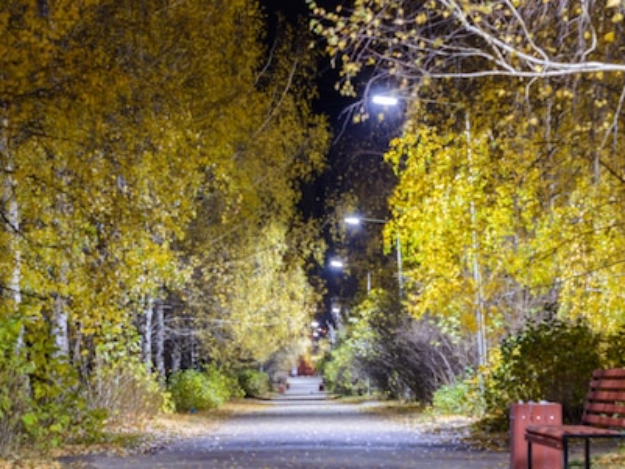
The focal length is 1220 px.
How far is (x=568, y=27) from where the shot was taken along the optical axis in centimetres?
1156

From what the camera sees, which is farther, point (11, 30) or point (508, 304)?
point (508, 304)

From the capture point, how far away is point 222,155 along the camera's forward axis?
87.3 ft

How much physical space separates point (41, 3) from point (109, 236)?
5172 mm

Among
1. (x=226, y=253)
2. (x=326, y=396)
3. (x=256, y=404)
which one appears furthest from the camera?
(x=326, y=396)

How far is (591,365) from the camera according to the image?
19356 mm

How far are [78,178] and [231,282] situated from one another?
14616mm

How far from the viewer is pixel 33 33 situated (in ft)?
56.9

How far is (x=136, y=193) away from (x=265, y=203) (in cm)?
1924

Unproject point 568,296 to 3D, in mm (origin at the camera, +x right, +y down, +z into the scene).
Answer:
(4071, 993, 19371)

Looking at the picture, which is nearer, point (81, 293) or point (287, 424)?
point (81, 293)

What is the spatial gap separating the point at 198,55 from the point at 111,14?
416 centimetres

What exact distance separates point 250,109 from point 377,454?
1438 cm

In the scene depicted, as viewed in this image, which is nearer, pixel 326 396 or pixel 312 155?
pixel 312 155

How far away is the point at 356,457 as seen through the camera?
16471mm

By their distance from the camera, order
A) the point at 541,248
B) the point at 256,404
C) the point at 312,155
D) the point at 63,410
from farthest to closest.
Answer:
1. the point at 256,404
2. the point at 312,155
3. the point at 541,248
4. the point at 63,410

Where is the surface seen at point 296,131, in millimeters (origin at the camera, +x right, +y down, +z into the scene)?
(-485, -3200, 37799)

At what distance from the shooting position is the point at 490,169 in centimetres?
1543

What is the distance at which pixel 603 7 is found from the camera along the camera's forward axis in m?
12.9

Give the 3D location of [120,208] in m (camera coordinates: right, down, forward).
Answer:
(-2.92, -0.40, 18.51)

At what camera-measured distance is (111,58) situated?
21.3 meters

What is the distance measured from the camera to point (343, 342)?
178ft

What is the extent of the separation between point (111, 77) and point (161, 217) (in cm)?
357
